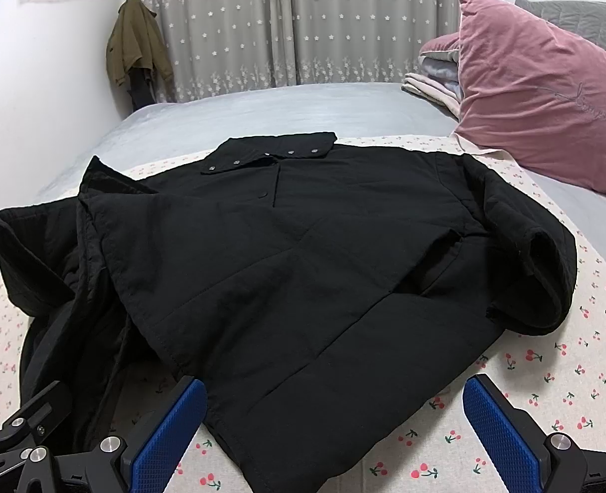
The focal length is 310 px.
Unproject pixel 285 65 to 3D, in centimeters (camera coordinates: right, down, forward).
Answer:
(-17.4, -144.7, 214.2)

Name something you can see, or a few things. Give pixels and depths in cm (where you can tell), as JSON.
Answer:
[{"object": "pink velvet pillow", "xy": [555, 103], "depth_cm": 43.1}, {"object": "olive jacket", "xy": [135, 42]}, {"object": "grey bed", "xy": [285, 107], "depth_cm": 102.2}]

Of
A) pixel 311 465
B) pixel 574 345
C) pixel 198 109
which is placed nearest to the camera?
pixel 311 465

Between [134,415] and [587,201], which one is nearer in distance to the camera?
[134,415]

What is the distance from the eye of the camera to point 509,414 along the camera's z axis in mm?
67

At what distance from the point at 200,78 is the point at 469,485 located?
2.77 metres

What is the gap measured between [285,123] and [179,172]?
1.300ft

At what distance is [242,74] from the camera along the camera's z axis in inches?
86.47

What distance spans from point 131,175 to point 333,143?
1.651 feet

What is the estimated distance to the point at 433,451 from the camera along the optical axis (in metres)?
0.17

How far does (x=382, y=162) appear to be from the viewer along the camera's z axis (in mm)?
506

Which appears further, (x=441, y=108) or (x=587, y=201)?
(x=441, y=108)

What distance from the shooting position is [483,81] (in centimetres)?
51.7

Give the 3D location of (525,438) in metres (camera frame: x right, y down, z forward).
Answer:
(0.061, 0.052, 0.056)

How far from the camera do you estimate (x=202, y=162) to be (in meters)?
0.60

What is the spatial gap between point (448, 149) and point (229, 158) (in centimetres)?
47.0

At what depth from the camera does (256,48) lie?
205.9 centimetres

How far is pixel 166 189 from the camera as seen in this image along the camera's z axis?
52.4cm
